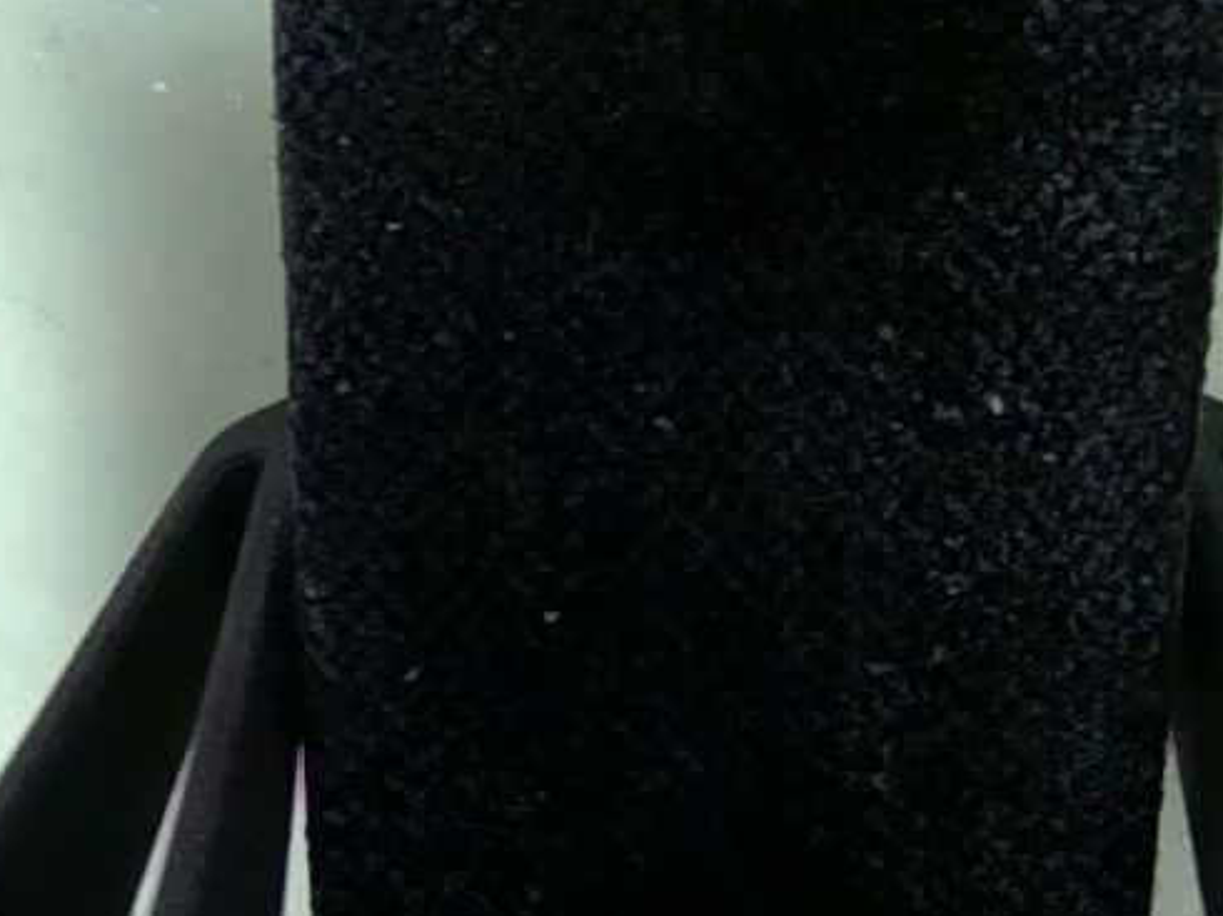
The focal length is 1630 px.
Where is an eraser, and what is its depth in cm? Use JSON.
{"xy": [740, 363], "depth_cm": 9.1}
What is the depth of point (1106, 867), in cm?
9.8
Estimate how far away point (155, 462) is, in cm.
13.0
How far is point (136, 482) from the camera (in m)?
0.13
